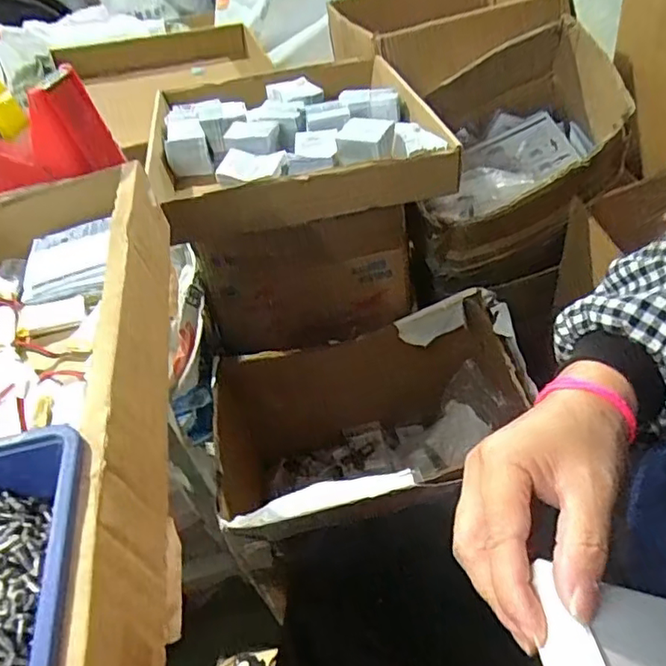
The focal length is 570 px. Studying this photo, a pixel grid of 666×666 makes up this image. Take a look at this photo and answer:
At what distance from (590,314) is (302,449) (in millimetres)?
755

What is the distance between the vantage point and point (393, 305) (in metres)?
0.888

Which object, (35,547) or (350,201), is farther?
(350,201)

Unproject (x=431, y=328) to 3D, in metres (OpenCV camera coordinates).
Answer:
(0.152, -0.006, 0.872)

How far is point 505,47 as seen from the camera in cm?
84.9

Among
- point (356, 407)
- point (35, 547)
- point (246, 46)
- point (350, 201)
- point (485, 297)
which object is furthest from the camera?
point (246, 46)

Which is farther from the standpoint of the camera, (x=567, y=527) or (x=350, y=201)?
(x=350, y=201)

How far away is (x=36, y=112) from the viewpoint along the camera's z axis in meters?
0.359

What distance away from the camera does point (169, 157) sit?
2.473 feet

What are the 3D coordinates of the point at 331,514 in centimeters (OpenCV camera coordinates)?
(-0.1, 20.9, 65.4)

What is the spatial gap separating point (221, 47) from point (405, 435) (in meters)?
0.863

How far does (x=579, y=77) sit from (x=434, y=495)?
685 mm

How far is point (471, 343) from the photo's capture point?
0.911 metres

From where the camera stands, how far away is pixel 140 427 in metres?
0.252

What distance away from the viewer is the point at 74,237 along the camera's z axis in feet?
1.271

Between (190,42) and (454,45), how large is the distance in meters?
0.547

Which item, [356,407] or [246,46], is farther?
[246,46]

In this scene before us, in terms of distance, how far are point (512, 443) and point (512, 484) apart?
0.064ft

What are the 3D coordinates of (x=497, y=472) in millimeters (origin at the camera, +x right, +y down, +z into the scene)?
(75, 63, 257)

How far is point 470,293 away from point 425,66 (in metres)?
0.393

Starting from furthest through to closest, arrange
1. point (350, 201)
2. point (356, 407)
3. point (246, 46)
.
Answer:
point (246, 46) → point (356, 407) → point (350, 201)

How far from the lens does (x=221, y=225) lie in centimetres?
63.9

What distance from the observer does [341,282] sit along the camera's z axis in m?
0.823
